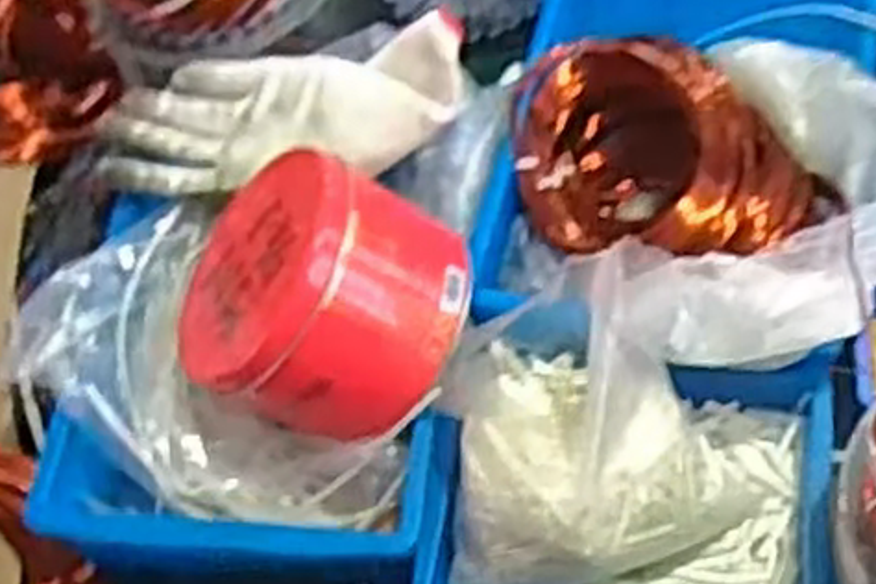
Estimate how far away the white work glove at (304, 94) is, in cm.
71.6
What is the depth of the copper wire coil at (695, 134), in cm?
74.6
